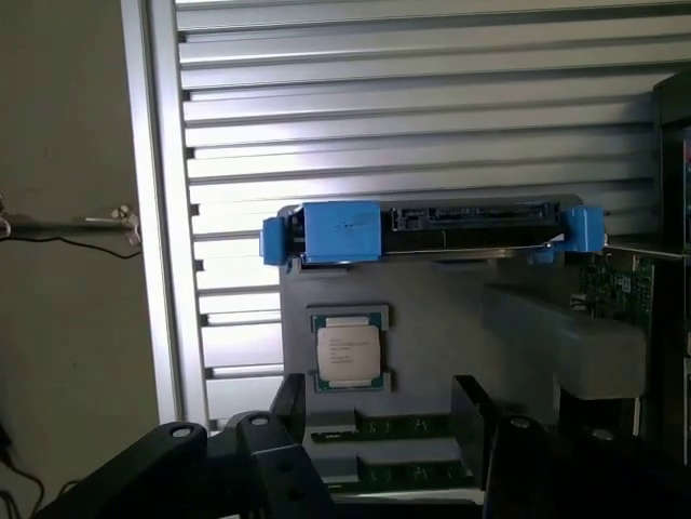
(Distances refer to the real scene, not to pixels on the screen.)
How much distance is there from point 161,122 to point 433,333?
0.799ft

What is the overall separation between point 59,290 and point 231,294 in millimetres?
1104

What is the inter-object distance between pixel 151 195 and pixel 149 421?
108.4cm

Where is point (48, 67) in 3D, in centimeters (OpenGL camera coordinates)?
(-78.2, 51.8, -110.6)

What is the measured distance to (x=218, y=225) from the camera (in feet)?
0.993

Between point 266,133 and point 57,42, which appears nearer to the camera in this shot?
point 266,133

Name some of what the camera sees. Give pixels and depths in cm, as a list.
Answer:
- upright blue-framed hard drive (432, 231): 14.9 cm
- cpu (348, 353): 28.8 cm

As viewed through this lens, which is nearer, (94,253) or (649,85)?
(649,85)

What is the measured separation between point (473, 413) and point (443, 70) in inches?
9.95

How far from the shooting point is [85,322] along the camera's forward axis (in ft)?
3.811

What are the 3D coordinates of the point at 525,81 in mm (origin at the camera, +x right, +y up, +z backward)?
(127, 128, -296)

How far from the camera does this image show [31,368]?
1178 mm

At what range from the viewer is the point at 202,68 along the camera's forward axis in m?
0.295

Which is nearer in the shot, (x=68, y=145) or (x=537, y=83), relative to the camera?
(x=537, y=83)

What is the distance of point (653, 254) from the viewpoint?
201 mm

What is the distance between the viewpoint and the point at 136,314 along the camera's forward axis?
45.37 inches

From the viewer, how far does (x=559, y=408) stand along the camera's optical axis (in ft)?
0.936

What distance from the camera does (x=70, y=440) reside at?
119.1cm
